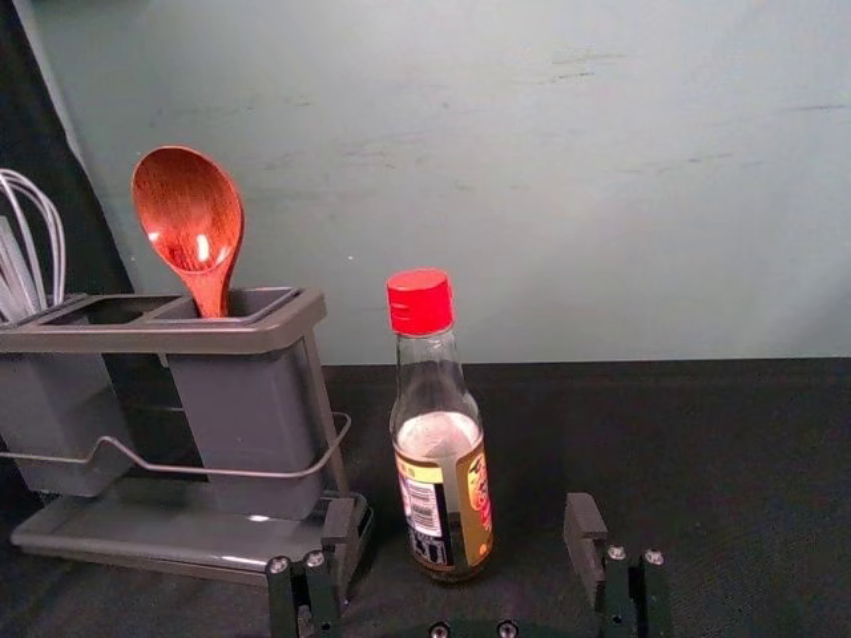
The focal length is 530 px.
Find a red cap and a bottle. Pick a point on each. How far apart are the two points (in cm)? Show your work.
Red cap: at (418, 293), depth ~ 23.5 cm
Bottle: at (435, 425), depth ~ 25.1 cm
Gap in the image plane ~ 6.3 cm
Depth gap = 25.1 - 23.5 = 1.6 cm
Straight-line distance = sqrt(gap in the image plane**2 + depth gap**2) = sqrt(6.3**2 + 1.6**2) = 6.5 cm
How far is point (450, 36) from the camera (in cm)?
69.0
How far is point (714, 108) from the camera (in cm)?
66.5
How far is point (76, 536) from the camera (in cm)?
34.5
